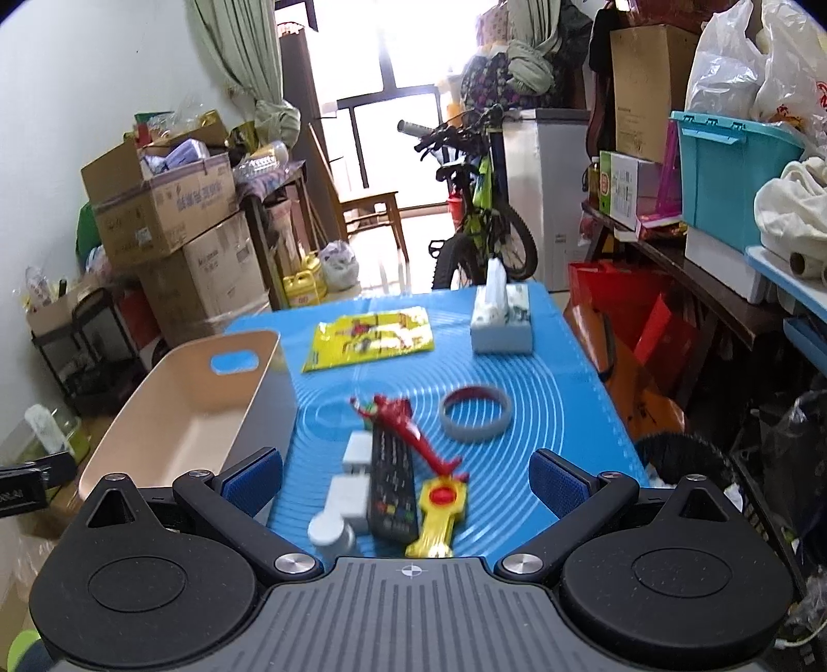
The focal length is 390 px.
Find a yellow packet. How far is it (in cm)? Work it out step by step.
Location: (372, 336)
Endpoints: (310, 347), (430, 326)
Size in pixels = √((430 - 310)² + (347 - 326)²) = 122 px
Real size ≈ 21.1 cm
Distance from the camera = focal length · real size / size in pixels = 390 · 21.1 / 122 = 67.5 cm
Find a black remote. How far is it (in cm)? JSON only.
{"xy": [393, 491], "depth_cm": 36.1}
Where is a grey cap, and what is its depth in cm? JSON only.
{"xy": [331, 533], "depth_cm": 29.5}
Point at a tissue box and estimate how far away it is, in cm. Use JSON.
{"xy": [502, 321], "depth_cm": 54.8}
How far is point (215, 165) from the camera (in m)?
1.08
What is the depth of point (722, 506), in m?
0.06
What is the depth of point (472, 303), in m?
0.72
